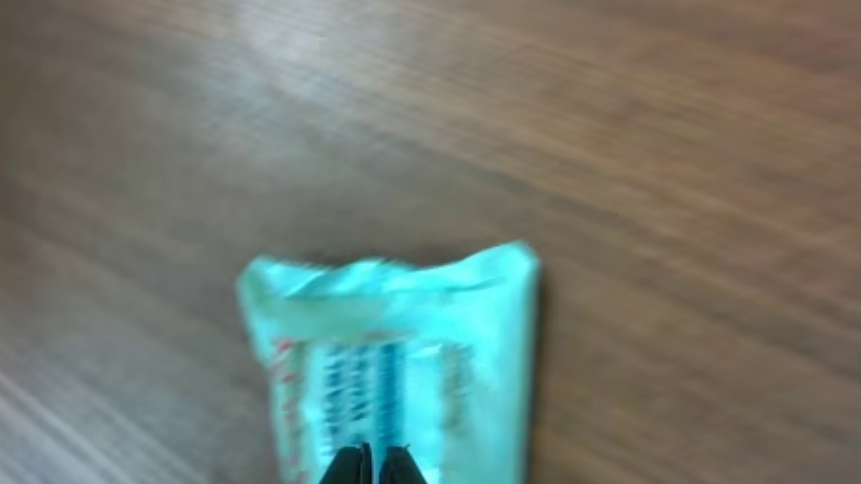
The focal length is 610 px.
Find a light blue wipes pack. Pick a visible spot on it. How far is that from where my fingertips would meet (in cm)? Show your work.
Where the fingertips would meet: at (372, 475), depth ≈ 9.5 cm
Light blue wipes pack: at (393, 341), depth ≈ 16.9 cm
Forward = object depth - fingertip depth = 16.9 - 9.5 = 7.4 cm
Right of the fingertips ≈ 0.6 cm
Down from the fingertips ≈ -1.0 cm
Total distance = √(forward² + right² + down²) = √(7.4² + 0.6² + (-1.0)²) = 7.5 cm
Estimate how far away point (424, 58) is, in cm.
18.4
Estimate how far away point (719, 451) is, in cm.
14.9
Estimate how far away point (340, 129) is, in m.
0.190
